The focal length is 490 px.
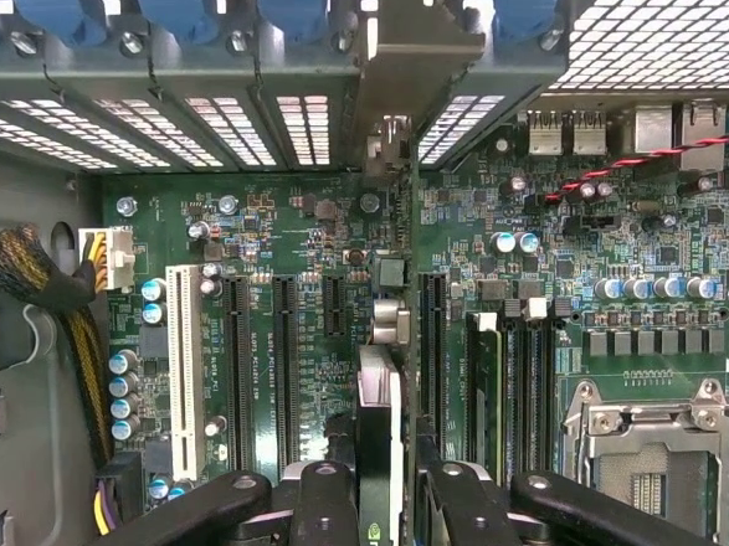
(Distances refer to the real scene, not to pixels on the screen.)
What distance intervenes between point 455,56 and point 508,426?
164 millimetres

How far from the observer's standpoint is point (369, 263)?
20.4 cm

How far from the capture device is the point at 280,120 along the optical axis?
0.420 ft

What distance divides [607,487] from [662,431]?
0.109ft

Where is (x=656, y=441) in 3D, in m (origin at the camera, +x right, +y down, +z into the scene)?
(0.124, 0.072, 0.208)

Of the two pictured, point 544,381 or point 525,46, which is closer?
point 525,46

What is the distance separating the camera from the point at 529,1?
8.5cm

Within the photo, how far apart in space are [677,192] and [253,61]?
194mm

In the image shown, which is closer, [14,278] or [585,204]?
[14,278]

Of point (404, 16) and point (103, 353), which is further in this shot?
point (103, 353)

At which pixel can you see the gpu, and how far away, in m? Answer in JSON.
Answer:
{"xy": [379, 408], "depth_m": 0.123}

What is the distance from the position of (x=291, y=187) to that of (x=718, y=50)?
0.146 meters

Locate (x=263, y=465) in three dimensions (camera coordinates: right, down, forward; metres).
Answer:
(-0.042, 0.081, 0.203)

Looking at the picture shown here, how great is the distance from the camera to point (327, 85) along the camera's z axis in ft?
0.336

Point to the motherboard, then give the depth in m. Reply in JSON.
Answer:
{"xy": [293, 297], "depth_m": 0.202}

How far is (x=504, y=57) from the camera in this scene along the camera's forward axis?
0.316 feet

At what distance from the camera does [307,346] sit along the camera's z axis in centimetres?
20.4

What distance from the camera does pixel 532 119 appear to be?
0.190m

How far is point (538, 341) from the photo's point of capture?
0.205 metres
